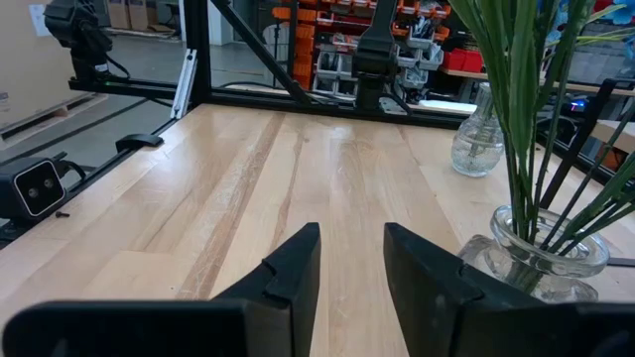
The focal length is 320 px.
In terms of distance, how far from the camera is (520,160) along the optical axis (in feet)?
0.41

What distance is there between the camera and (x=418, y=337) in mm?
78

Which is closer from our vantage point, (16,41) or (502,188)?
(502,188)

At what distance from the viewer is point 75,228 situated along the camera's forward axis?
30.2 cm

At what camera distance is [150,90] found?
26.96 inches

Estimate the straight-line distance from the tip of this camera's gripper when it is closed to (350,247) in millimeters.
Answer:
216

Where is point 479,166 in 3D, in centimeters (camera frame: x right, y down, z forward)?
(23.9, -2.1, 47.9)

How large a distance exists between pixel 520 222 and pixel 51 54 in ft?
10.66

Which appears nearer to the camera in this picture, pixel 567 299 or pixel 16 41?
pixel 567 299

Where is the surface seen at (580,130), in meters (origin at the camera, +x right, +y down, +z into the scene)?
(0.219, -0.042, 0.267)

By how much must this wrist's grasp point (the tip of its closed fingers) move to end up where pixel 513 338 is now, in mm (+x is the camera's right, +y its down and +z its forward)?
(17, 4, -64)

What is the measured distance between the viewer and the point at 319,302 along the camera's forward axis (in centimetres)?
25.4

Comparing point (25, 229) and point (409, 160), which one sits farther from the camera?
point (409, 160)

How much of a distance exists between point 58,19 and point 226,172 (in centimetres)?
49.2

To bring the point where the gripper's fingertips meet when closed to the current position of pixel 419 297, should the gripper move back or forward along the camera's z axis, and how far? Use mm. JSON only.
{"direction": "back", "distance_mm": 33}

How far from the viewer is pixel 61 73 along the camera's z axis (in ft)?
8.28

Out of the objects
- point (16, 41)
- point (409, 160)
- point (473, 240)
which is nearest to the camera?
point (473, 240)

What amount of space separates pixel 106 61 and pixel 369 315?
0.75m

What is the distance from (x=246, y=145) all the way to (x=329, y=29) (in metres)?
2.07

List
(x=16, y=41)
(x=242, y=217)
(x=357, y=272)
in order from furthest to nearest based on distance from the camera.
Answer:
1. (x=16, y=41)
2. (x=242, y=217)
3. (x=357, y=272)

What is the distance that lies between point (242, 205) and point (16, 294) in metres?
0.19

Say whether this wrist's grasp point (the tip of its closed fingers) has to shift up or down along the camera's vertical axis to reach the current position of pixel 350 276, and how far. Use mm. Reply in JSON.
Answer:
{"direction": "down", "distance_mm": 66}

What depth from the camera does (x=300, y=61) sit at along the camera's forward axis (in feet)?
7.95

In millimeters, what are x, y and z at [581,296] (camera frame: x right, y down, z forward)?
(123, 54, 150)

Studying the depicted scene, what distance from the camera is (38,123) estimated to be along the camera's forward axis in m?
2.38

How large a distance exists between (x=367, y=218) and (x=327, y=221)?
0.153 feet

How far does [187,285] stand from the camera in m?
0.26
